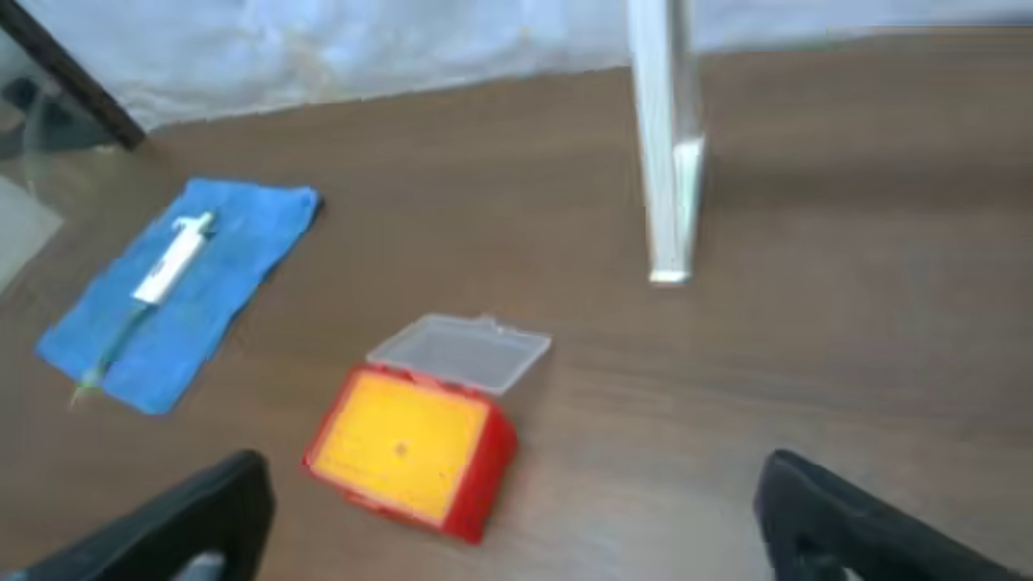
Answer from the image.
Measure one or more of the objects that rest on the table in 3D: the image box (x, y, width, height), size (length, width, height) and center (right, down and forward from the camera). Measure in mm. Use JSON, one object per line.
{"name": "red and yellow box", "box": [303, 365, 215, 179], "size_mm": [123, 89, 58], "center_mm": [-69, 115, 373]}

